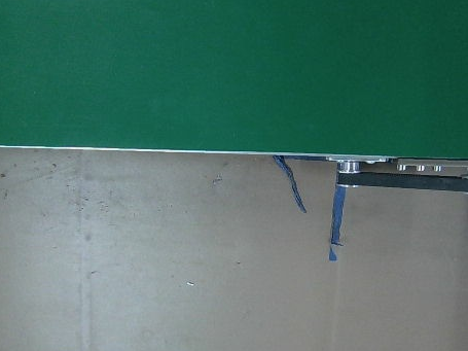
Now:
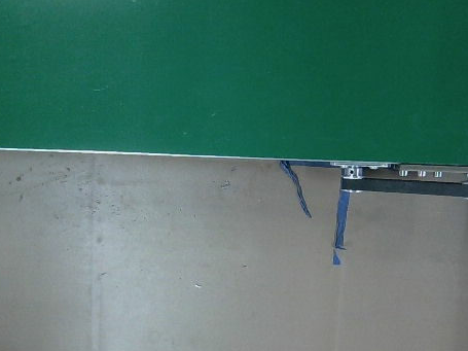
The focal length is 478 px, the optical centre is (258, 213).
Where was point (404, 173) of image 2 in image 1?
[402, 167]
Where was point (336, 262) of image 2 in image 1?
[333, 259]
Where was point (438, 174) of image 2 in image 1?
[438, 168]
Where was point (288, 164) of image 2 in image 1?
[282, 158]
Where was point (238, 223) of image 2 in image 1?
[231, 219]
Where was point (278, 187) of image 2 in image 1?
[272, 182]
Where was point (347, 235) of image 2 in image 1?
[343, 230]
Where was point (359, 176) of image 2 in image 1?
[355, 170]
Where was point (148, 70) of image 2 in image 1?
[134, 61]
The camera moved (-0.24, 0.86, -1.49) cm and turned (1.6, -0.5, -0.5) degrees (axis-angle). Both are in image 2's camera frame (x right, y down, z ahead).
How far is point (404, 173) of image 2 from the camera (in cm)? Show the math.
Same point in image 1: (402, 167)
Lens distortion: small
Corrected for the turn = (402, 167) rotated by (-1.6, 0.5, 0.5) degrees = (407, 182)
Shift in y = 182 - 173 = 9 px, too small to triangulate
Depth by eye ≈ 39.5 cm
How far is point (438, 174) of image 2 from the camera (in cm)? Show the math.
Same point in image 1: (438, 168)
Lens distortion: small
Corrected for the turn = (438, 168) rotated by (-1.6, 0.5, 0.5) degrees = (443, 183)
Shift in y = 183 - 174 = 9 px, too small to triangulate
Depth by eye ≈ 39.4 cm
